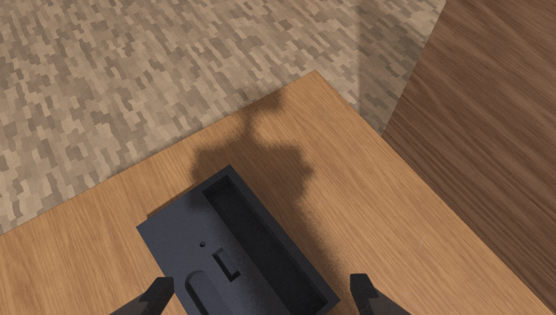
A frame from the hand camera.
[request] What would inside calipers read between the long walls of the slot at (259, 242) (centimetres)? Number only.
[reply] 3.2
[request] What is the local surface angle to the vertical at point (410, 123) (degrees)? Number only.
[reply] 0
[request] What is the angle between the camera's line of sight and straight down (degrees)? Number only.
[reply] 29
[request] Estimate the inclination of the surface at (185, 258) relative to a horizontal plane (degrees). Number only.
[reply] 0
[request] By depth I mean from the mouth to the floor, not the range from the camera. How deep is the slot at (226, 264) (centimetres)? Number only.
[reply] 1.3
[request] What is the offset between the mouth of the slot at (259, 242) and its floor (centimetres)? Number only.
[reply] 2.3
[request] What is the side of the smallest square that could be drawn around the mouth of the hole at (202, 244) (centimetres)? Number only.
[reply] 0.6
